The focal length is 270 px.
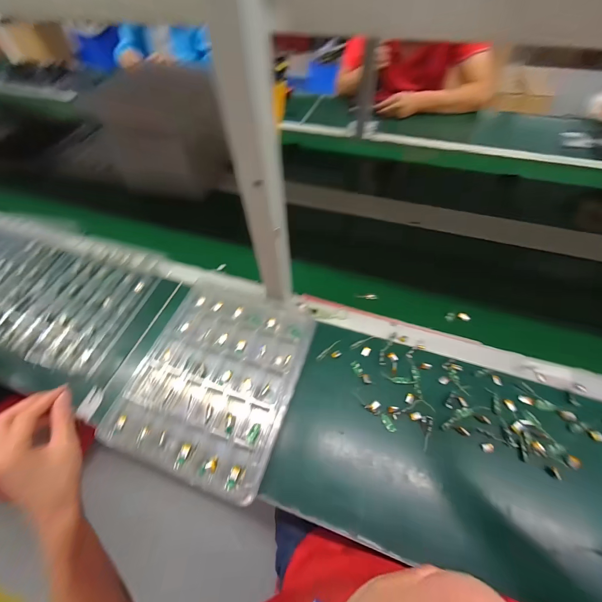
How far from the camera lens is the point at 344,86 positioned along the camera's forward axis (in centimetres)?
104.5

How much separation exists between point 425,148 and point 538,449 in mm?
932

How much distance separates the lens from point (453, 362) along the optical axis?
0.472m

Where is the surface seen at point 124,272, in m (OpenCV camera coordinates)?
(-0.397, -0.064, 0.618)

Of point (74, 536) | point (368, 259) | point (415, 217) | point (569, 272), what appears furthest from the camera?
point (368, 259)

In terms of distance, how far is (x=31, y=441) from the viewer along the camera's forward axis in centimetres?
27.1

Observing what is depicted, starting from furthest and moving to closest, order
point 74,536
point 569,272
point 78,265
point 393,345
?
1. point 78,265
2. point 569,272
3. point 393,345
4. point 74,536

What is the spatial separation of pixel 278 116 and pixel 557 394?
1.895 ft

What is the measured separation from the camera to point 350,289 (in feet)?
3.243

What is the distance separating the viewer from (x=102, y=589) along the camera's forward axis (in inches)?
11.90

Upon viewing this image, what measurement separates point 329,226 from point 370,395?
683mm

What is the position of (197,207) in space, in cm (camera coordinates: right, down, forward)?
(-29.9, -27.0, 79.3)

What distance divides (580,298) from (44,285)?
3.654 feet

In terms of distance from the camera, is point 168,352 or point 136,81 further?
point 136,81

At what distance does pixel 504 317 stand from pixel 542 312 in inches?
3.14

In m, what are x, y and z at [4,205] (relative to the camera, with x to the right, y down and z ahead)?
(-0.767, -0.248, 0.710)

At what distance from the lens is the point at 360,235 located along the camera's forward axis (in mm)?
975

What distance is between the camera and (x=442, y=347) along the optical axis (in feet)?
1.649

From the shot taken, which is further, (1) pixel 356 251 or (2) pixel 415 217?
(1) pixel 356 251

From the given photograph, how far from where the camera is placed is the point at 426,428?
0.426 meters

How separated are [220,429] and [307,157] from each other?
0.854 m

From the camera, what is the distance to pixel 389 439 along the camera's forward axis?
16.56 inches

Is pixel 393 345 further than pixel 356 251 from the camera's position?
No
